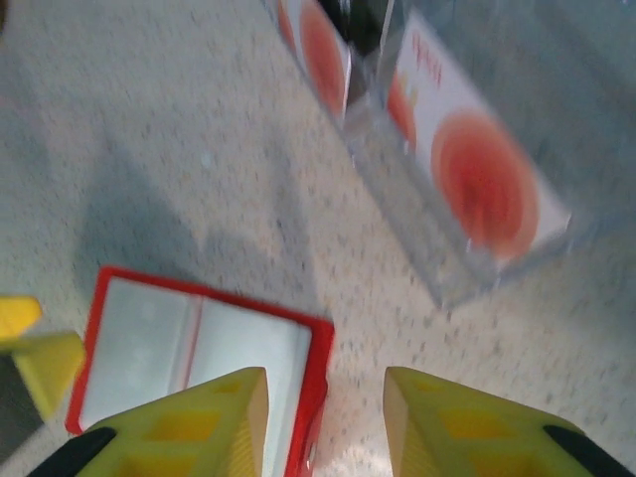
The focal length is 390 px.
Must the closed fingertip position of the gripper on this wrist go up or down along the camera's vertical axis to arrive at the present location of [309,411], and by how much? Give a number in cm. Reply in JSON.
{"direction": "down", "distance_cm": 5.3}

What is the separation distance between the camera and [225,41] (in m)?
0.260

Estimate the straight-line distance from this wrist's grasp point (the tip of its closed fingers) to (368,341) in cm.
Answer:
10.5

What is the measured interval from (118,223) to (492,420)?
281 mm

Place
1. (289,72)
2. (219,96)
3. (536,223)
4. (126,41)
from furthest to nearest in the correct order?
(126,41), (219,96), (289,72), (536,223)

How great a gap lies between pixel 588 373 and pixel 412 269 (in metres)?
0.082

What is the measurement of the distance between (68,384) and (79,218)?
165mm

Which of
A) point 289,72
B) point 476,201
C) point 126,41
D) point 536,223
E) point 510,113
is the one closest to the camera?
point 536,223

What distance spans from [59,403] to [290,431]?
0.361 feet

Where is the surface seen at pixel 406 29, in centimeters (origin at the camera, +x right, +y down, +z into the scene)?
(3.1, -7.6, 13.8)

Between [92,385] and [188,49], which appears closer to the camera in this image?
[92,385]

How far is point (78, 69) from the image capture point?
326mm

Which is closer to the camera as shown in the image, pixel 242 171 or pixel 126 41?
pixel 242 171

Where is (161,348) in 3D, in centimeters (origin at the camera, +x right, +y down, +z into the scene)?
(-9.7, 6.5, 23.7)

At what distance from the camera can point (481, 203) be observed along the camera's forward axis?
135 millimetres

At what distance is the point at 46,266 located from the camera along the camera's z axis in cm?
31.2

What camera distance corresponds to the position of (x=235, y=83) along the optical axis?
25.1 centimetres

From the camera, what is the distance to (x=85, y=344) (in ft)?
0.834

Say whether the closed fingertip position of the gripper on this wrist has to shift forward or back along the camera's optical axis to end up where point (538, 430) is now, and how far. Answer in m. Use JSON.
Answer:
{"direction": "back", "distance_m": 0.032}

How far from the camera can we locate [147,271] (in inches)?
10.36

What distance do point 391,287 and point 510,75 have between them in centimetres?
11.5

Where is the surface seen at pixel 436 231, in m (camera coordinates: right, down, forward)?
(0.056, -0.006, 0.187)

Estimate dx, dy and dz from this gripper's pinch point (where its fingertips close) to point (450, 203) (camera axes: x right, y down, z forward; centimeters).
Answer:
(5.0, -5.0, 6.0)

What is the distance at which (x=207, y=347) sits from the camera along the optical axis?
0.229 m

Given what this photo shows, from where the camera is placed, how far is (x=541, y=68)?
0.176 metres

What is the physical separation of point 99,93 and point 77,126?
34 mm

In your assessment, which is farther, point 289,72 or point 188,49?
point 188,49
